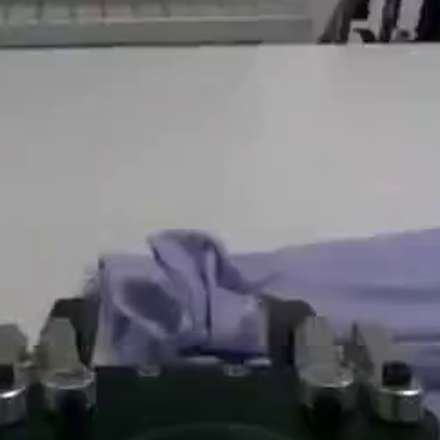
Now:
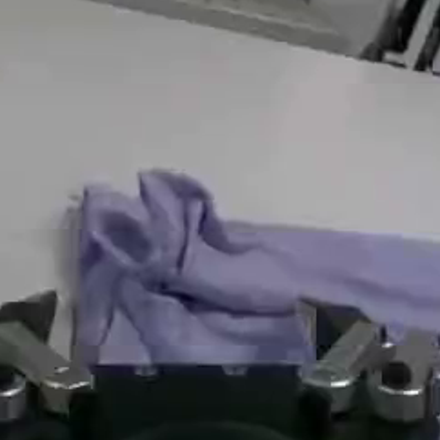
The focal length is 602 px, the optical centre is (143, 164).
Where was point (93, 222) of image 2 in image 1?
[115, 294]
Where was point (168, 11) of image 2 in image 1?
[131, 33]
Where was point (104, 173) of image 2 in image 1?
[107, 233]
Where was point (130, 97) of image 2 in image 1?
[114, 144]
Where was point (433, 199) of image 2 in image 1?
[424, 179]
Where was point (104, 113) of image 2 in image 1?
[94, 168]
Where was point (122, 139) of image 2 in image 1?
[117, 191]
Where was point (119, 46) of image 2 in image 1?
[92, 91]
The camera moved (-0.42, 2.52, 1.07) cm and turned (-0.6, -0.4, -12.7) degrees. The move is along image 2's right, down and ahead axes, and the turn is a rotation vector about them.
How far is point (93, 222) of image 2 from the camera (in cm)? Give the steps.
Same point in image 1: (115, 294)
Lens distortion: small
Without the rotation = (115, 294) rotated by (0.6, 0.4, 12.7) degrees = (92, 279)
Shift in y = 279 − 222 = 57 px
Pixels from centre = 279 − 164 = 115 px
Depth = (focal length × move down − pixels from centre × move ahead) ÷ shift = (602 × 2.52 − 115 × 1.07) ÷ 57 = (1517.04 − 123.05) ÷ 57 = 1393.99 ÷ 57 = 24.5 cm
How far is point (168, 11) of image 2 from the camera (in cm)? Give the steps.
Same point in image 1: (131, 33)
Lens distortion: small
Without the rotation = (131, 33) rotated by (0.6, 0.4, 12.7) degrees = (165, 27)
Shift in y = 27 − 11 = 16 px
Pixels from centre = 27 − 164 = -137 px
Depth = (focal length × move down − pixels from centre × move ahead) ÷ shift = (602 × 2.52 − (-137) × 1.07) ÷ 16 = (1517.04 − (-146.59)) ÷ 16 = 1663.63 ÷ 16 = 104.0 cm
